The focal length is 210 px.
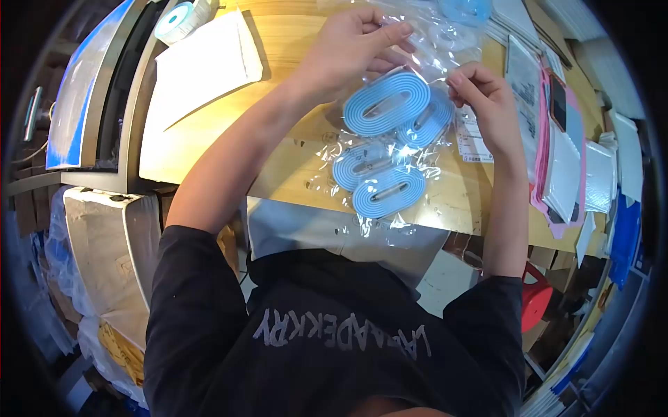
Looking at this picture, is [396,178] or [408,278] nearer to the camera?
[396,178]

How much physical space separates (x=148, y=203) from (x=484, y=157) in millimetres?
692

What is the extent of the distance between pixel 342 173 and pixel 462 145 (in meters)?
0.20

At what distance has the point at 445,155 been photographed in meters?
0.28

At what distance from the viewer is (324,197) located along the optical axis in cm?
29.1

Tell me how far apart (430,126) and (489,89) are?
9.8 cm

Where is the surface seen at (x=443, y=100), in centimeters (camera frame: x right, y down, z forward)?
(15.4, -15.2, 23.9)

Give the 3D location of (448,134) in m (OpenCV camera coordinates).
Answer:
(0.177, -0.116, 0.277)

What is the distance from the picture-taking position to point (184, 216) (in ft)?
0.71

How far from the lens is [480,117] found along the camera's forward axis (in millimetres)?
176

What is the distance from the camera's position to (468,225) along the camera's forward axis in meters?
0.30

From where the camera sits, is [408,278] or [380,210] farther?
[408,278]

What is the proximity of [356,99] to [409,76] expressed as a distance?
6.8 centimetres

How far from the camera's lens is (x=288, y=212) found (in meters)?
0.43

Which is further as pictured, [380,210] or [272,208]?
[272,208]

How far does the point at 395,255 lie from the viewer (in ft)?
1.44

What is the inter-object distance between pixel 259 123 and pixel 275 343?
0.22 meters

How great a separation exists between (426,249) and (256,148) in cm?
41.2

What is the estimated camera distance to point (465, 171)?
0.28m

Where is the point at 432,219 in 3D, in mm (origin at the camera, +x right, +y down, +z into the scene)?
(150, 13, 297)

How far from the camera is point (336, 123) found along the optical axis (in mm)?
271
